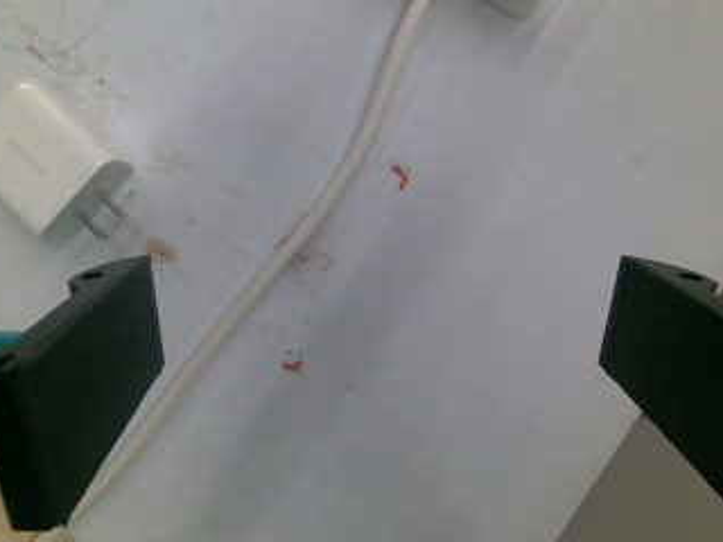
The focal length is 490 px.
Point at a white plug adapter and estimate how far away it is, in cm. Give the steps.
Position in the image: (46, 163)
Endpoints: (14, 208), (88, 132)
Size in pixels = √((88 − 14)² + (208 − 132)²) = 106 px
Physical size ≈ 4.3 cm
Distance = focal length × physical size ÷ size in pixels = 490 × 4.3 ÷ 106 = 19.9 cm
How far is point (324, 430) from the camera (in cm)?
22.1
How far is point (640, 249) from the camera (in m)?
0.210
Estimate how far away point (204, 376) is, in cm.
22.3
